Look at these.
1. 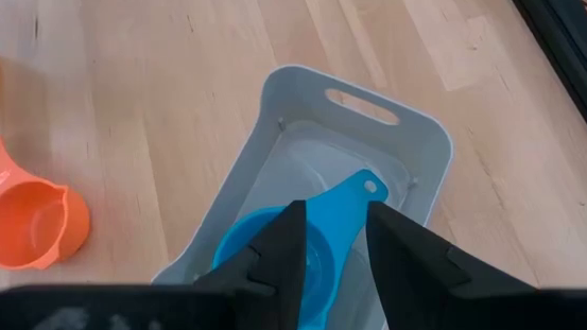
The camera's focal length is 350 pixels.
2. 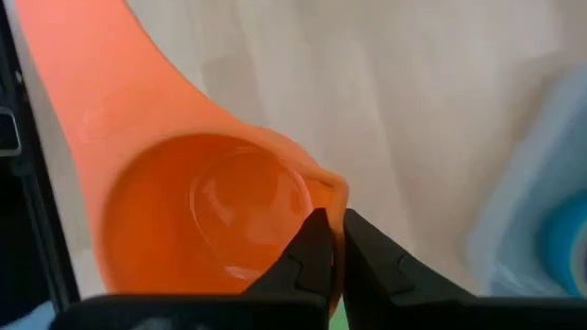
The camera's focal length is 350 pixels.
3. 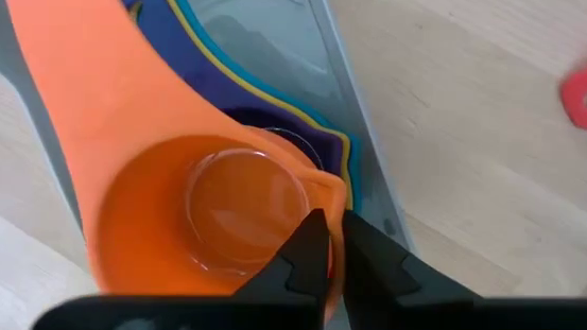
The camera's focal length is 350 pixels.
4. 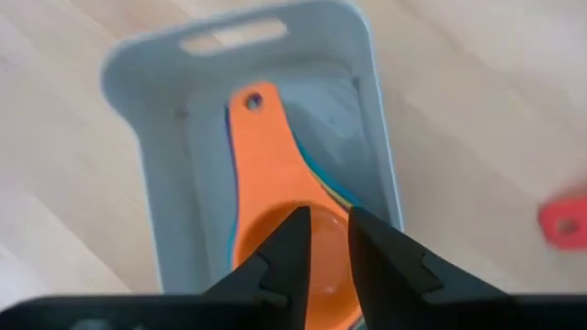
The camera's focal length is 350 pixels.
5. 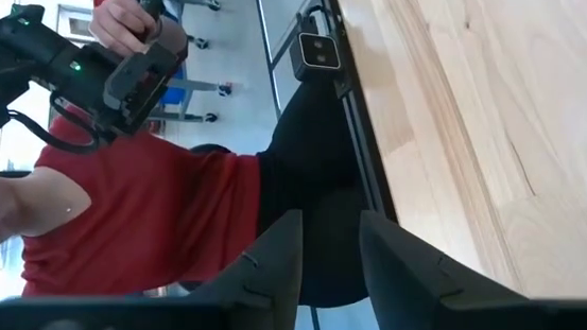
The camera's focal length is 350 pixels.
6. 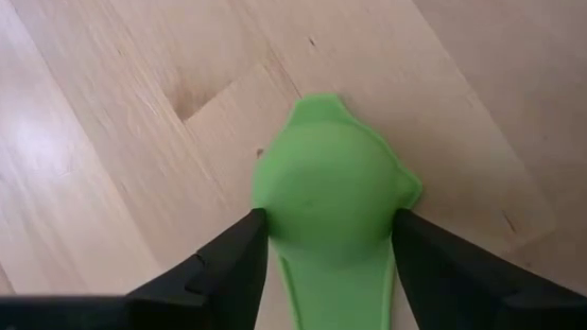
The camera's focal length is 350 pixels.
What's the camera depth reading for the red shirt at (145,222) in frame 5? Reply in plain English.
About 568 millimetres from the camera.

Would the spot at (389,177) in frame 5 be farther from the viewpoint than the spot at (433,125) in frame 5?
yes

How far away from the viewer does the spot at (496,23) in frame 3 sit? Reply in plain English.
Looks like 161 millimetres.

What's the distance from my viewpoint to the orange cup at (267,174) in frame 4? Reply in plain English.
179 millimetres from the camera.

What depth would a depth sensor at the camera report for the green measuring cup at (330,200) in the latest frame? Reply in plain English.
The depth is 99 millimetres.

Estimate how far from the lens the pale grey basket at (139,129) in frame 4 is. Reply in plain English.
198 millimetres or so.

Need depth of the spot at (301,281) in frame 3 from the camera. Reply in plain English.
Looks like 61 millimetres.

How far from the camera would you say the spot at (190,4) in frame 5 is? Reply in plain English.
That's 3903 millimetres.

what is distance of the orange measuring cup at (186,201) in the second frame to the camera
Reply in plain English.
That's 132 millimetres.

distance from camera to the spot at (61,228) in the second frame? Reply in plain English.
350 millimetres, roughly.

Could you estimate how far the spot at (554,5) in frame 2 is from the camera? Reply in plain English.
247 millimetres from the camera.

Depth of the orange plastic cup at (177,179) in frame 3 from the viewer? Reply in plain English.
125 millimetres or so.

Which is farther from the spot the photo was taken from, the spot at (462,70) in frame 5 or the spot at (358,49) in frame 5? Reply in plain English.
Looks like the spot at (358,49) in frame 5.

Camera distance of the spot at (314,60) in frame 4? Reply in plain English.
Approximately 227 millimetres.

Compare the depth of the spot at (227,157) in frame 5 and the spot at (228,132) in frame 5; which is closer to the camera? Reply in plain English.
Pretty sure it's the spot at (227,157) in frame 5.

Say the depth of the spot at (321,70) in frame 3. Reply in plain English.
The camera is 180 millimetres from the spot at (321,70) in frame 3.

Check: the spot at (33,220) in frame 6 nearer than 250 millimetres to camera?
yes

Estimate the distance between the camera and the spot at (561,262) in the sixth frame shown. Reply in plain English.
102 millimetres, roughly.

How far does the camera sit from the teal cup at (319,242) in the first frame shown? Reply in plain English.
Roughly 237 millimetres from the viewpoint.

